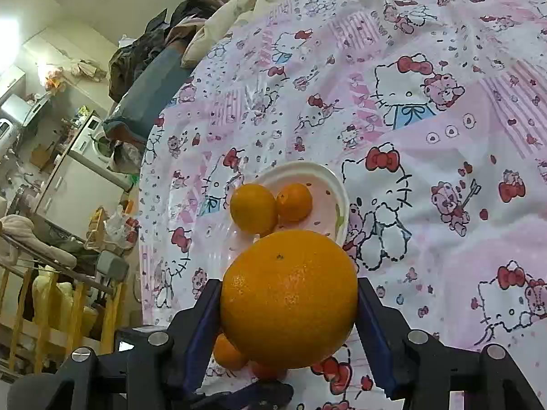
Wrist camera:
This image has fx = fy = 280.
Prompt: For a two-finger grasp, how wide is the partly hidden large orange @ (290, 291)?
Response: roughly 0.053 m

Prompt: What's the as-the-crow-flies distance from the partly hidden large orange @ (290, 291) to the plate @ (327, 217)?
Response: roughly 0.211 m

